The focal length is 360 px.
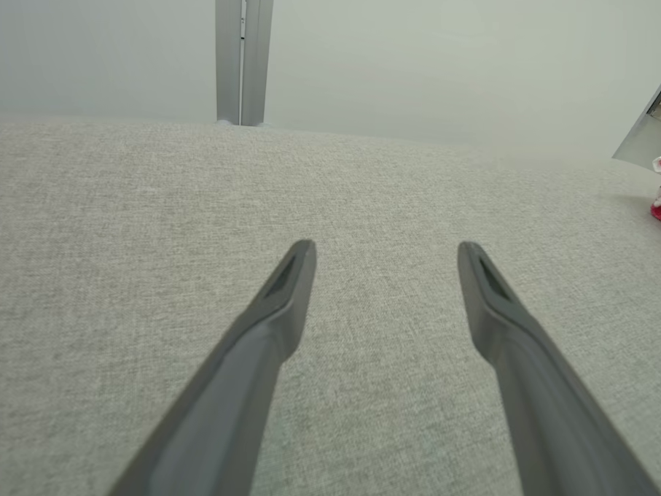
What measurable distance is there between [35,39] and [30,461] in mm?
566

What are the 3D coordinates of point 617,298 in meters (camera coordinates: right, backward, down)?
(0.174, -0.195, 0.031)

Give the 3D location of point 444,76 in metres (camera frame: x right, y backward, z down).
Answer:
(0.208, -0.621, -0.317)

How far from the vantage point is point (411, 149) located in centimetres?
32.8

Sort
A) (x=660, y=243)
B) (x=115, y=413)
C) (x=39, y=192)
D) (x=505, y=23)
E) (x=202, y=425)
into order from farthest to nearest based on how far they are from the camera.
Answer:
(x=505, y=23), (x=660, y=243), (x=39, y=192), (x=115, y=413), (x=202, y=425)

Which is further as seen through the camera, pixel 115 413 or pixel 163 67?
pixel 163 67

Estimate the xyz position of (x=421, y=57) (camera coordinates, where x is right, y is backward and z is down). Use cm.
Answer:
(15.8, -59.1, -33.3)

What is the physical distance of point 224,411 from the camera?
6.4cm

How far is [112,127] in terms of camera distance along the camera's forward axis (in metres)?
0.260

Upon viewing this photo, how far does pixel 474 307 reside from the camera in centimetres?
8.4

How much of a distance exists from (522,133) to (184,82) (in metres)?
0.687

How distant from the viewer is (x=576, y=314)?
7.04 inches

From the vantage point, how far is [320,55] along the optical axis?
0.554 meters

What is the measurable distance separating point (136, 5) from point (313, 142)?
36.4cm

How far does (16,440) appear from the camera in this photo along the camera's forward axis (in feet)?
0.346

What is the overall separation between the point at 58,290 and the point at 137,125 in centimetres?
17.0

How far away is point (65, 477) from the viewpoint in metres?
0.101

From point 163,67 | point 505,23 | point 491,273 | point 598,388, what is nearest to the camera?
point 491,273

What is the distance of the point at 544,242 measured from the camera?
0.227 m

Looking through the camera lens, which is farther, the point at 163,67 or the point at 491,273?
the point at 163,67

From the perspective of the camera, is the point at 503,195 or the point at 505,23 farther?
the point at 505,23

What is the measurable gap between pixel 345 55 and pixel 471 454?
23.09 inches

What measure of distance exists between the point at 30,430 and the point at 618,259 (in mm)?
318
